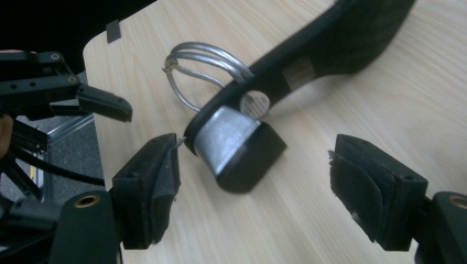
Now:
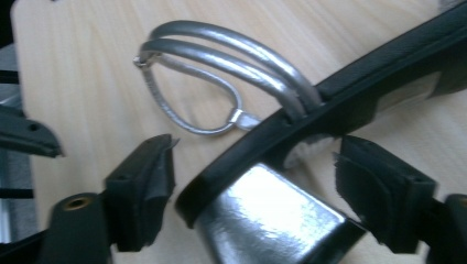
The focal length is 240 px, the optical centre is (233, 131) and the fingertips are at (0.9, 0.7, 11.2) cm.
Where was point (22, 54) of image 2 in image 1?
[90, 77]
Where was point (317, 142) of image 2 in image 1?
[256, 96]
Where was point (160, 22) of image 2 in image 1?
[176, 44]
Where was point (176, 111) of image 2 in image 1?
[188, 102]
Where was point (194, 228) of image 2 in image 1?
[198, 155]
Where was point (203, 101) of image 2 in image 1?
[204, 95]
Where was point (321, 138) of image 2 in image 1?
[256, 93]
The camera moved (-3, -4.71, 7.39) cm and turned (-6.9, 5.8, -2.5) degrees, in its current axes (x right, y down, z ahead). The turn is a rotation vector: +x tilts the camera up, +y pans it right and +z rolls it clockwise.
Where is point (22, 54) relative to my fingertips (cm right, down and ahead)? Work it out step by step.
Match in image 1: (90, 77)
Lens distortion: small
Corrected for the turn = (90, 77) rotated by (6.9, -5.8, 2.5) degrees = (52, 33)
Disparity in x = 52 − 22 = 30 px
Pixels from centre = 52 − 233 = -181 px
Depth = (focal length × move right − pixels from centre × move ahead) / disparity = (240 × (-3) − (-181) × 7.39) / 30 = (-720 − (-1337.59)) / 30 = 617.59 / 30 = 20.6 cm
Right of the camera = (x − centre x) × depth / focal length = (22 − 233) × 20.6 / 240 = -18.1 cm
Down from the camera = (y − centre y) × depth / focal length = (54 − 131) × 20.6 / 240 = -6.6 cm
Offset = (right, down, depth) − fingertips = (-18.1, -6.6, 20.6) − (0.9, 0.7, 11.2) = (-19.0, -7.3, 9.4) cm
Between the fingers? no
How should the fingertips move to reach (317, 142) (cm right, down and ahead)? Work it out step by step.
Match in image 1: (256, 96)
Lens distortion: small
Corrected for the turn = (256, 96) rotated by (6.9, -5.8, 2.5) degrees = (234, 67)
Disparity in x = 234 − 317 = -83 px
Pixels from centre = 234 − 233 = 1 px
Depth = (focal length × move right − pixels from centre × move ahead) / disparity = (240 × (-3) − 1 × 7.39) / (-83) = (-720 − 7.39) / (-83) = -727.39 / (-83) = 8.8 cm
Right of the camera = (x − centre x) × depth / focal length = (317 − 233) × 8.8 / 240 = 3.1 cm
Down from the camera = (y − centre y) × depth / focal length = (142 − 131) × 8.8 / 240 = 0.4 cm
Offset = (right, down, depth) − fingertips = (3.1, 0.4, 8.8) − (0.9, 0.7, 11.2) = (2.2, -0.3, -2.4) cm
Between the fingers? maybe
